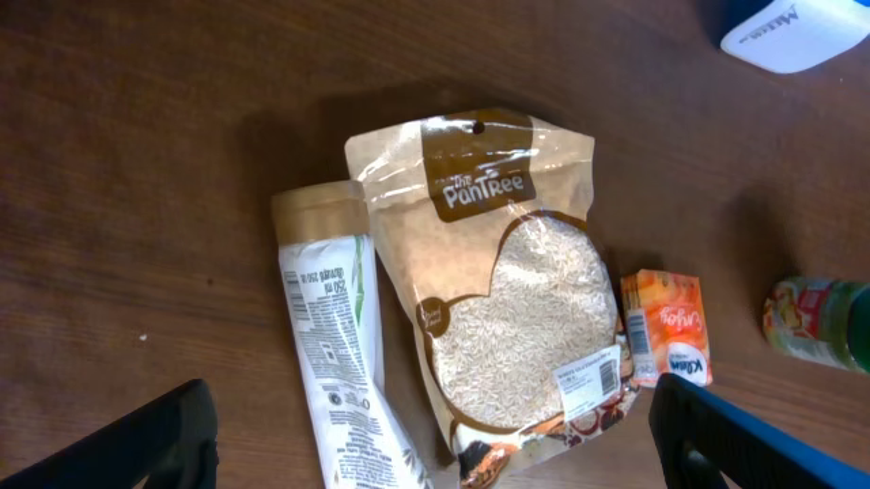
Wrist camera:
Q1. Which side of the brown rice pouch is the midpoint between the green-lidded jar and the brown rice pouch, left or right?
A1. right

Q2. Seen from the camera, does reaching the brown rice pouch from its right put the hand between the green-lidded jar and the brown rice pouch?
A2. yes

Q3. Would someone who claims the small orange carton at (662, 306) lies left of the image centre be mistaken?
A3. yes

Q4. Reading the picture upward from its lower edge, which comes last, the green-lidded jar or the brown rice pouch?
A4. the brown rice pouch

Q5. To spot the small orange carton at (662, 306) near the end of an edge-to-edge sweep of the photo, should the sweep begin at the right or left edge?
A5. left

